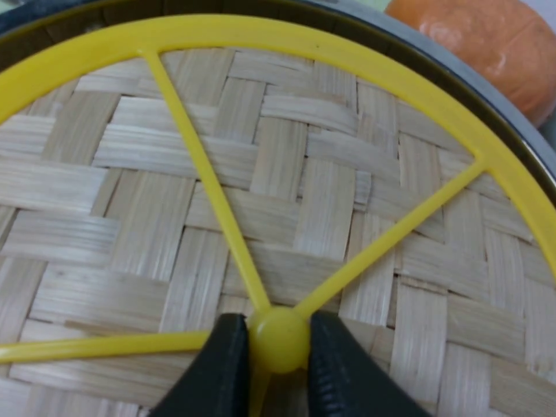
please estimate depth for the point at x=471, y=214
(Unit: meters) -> about 0.141 m
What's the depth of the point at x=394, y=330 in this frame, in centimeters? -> about 11.9 cm
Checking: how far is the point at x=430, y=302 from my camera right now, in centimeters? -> about 12.4 cm
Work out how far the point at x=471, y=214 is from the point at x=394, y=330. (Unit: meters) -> about 0.043 m
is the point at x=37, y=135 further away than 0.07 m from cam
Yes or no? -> yes
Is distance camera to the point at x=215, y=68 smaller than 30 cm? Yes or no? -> yes
